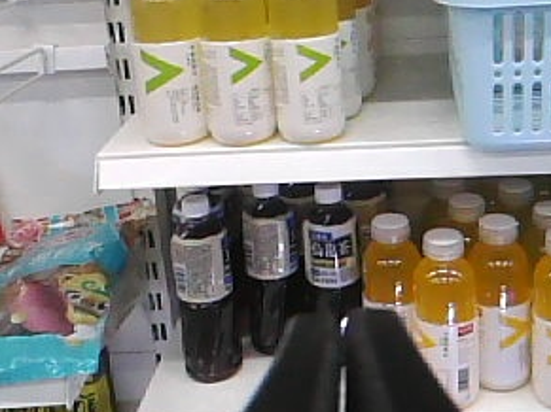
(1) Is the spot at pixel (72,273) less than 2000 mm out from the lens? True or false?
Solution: True.
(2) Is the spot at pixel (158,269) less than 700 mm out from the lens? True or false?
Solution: False.
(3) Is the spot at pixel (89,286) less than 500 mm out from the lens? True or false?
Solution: False.
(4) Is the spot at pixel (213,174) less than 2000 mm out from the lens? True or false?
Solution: True.
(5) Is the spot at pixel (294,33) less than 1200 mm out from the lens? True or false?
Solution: True.
